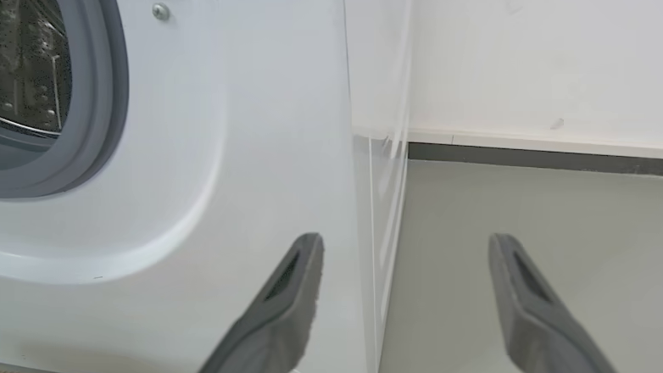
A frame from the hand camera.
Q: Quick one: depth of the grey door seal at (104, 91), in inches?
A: 11.2 inches
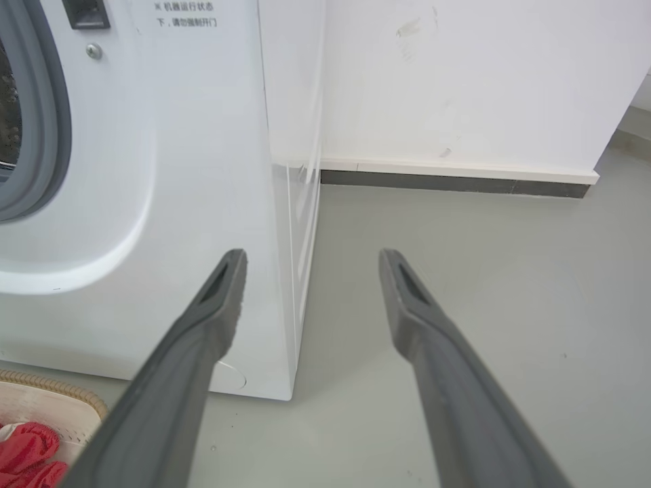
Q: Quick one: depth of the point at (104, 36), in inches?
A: 7.0 inches
